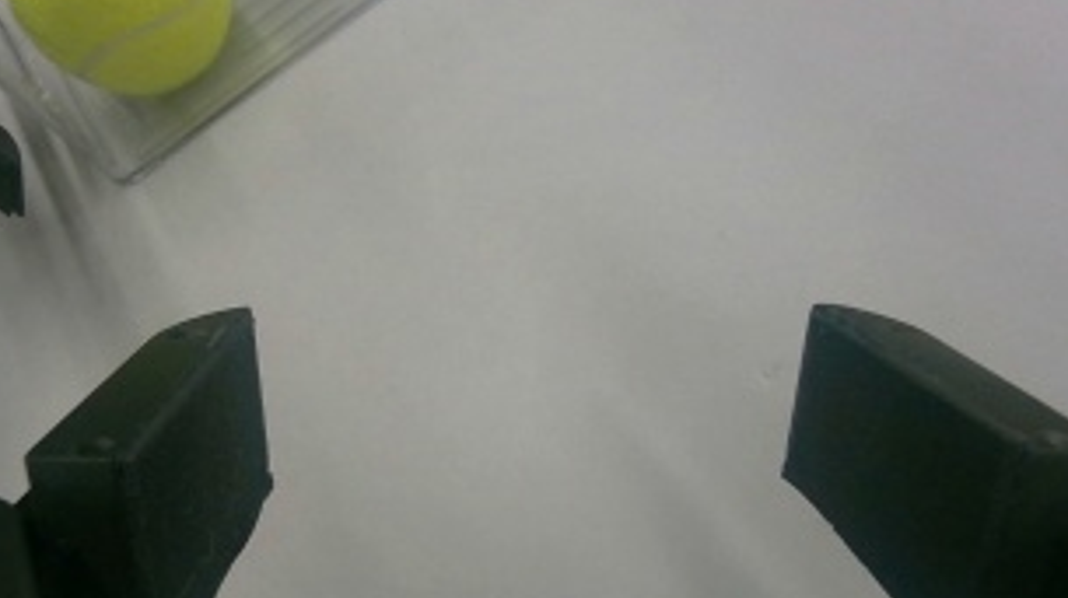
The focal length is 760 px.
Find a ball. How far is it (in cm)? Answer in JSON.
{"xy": [117, 12], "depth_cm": 21.9}
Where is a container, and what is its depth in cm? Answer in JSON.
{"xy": [295, 19], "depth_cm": 26.4}
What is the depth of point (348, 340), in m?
0.210
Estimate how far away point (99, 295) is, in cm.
24.7
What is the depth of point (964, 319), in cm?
16.4
